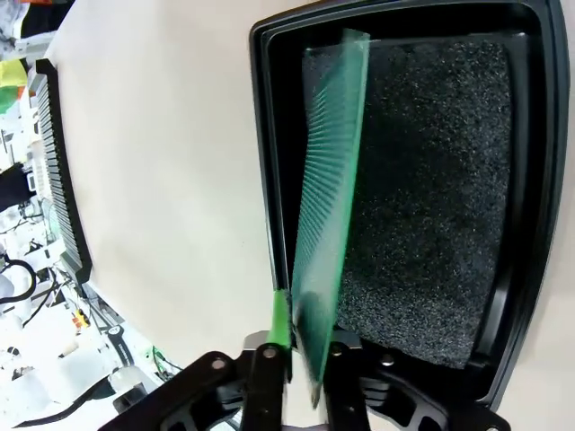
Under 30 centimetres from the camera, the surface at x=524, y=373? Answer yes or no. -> yes
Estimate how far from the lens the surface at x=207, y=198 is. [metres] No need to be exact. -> It's roughly 0.25 metres from the lens.
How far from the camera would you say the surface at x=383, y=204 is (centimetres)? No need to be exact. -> 15 centimetres or so.
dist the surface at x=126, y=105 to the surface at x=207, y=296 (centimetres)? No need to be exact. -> Roughly 22 centimetres.
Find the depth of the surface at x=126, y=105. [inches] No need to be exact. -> Approximately 12 inches.
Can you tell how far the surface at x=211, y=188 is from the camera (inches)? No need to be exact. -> 10 inches from the camera.
